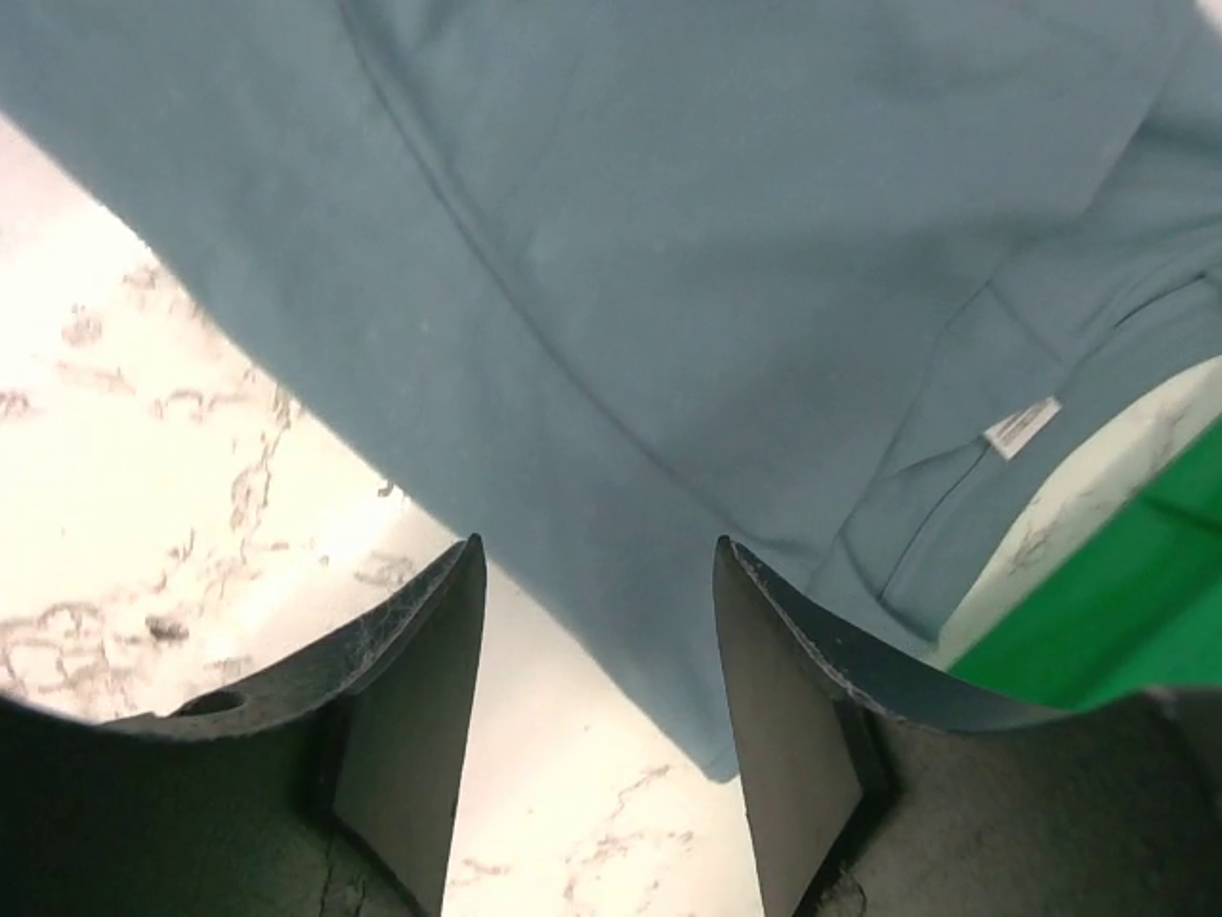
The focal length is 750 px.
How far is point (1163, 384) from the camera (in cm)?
25.6
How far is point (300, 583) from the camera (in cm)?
23.7
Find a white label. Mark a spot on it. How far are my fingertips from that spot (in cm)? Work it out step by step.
Where the fingertips would meet: at (598, 565), depth: about 14.9 cm
White label: at (1016, 430), depth: about 25.3 cm
Forward = object depth - fingertip depth = 25.3 - 14.9 = 10.4 cm
Right of the fingertips: about 14.1 cm
Down from the fingertips: about -3.1 cm
Straight-line distance = sqrt(forward^2 + right^2 + down^2) = sqrt(10.4^2 + 14.1^2 + (-3.1)^2) = 17.8 cm
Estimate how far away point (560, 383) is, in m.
0.231
